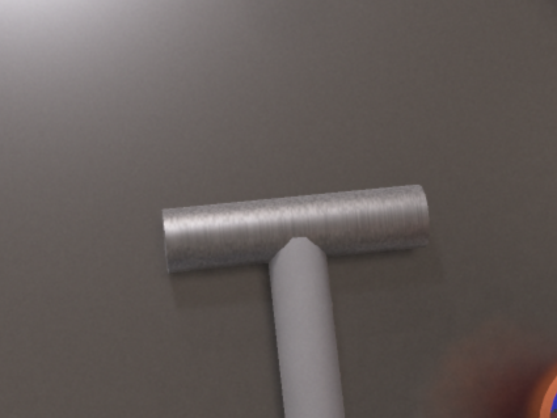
The hammer at x=308, y=353 — depth?
=> 575 millimetres
How far does point x=315, y=244 lie from the point of view of this shot?
=> 583 millimetres
Would you say point x=85, y=131 lies more than 300 millimetres from where the camera is? True or false?
=> true
What's the camera's distance to point x=530, y=144?
=> 622 millimetres
What's the distance to point x=300, y=232 from the camera position?
=> 580 millimetres
How far is point x=77, y=372 from me, looking through this camera?
=> 590 millimetres
